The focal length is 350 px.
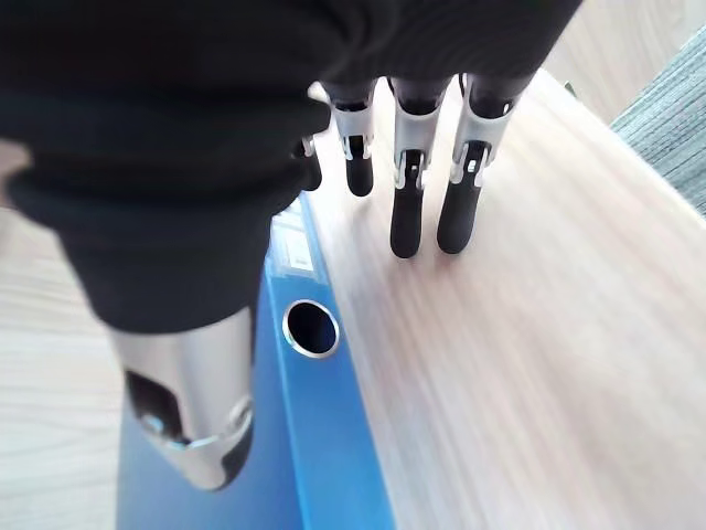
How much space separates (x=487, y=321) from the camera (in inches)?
4.42

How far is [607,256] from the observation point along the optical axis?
0.105m

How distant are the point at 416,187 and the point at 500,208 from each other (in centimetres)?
3.2

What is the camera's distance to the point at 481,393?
103 millimetres

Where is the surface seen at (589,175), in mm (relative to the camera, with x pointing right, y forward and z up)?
(87, 119, 37)

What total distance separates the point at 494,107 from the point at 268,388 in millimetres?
106

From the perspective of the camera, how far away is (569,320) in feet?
0.331

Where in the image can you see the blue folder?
(320,441)

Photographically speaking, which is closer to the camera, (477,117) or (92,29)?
(92,29)

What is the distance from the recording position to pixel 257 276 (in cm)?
6.8

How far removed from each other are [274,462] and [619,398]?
0.090 metres

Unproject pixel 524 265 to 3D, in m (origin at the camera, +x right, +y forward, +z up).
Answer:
(0.062, 0.116, 0.005)

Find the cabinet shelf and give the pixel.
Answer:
(530,332)

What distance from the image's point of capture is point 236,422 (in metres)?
0.079

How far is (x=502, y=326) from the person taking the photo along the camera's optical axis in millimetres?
109

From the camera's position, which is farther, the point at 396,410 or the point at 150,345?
the point at 396,410

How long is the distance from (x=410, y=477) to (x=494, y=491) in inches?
0.88

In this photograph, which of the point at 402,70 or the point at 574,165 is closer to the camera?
the point at 402,70

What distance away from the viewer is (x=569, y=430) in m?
0.090
